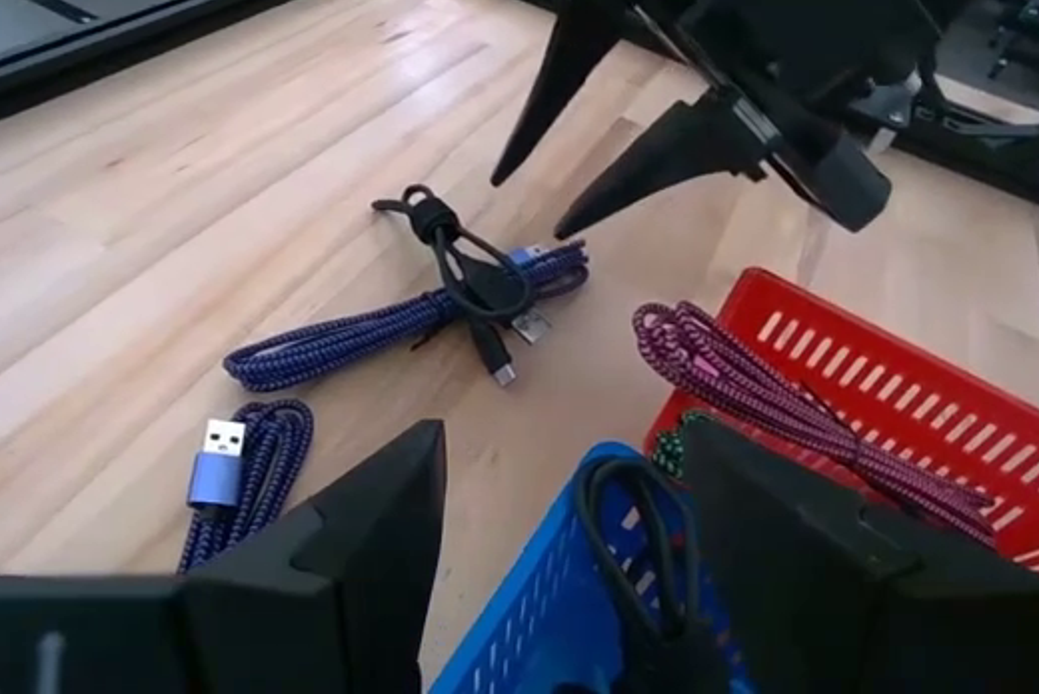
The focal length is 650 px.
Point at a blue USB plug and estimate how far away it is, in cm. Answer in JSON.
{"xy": [218, 463], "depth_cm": 20.4}
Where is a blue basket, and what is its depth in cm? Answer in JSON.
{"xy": [570, 641], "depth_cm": 20.2}
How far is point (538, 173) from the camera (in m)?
0.373
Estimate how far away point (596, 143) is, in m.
0.406
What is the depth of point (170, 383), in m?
0.240
